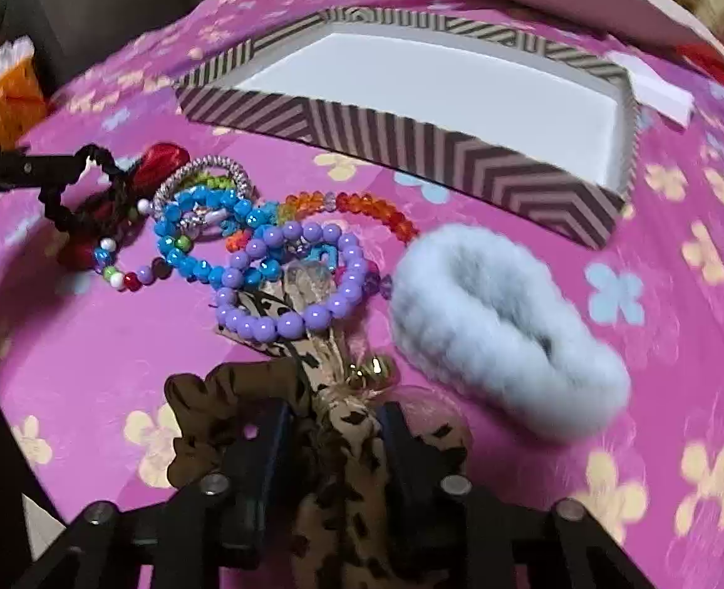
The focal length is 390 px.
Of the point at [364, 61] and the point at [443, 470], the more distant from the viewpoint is the point at [364, 61].
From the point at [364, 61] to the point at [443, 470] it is 347 millimetres.
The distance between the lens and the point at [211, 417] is 120 millimetres.
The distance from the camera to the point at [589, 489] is 109 millimetres.
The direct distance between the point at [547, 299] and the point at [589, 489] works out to 74 millimetres.
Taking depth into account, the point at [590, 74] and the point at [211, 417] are 387 millimetres apart.
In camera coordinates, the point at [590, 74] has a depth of 263 millimetres.
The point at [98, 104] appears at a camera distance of 354 millimetres.
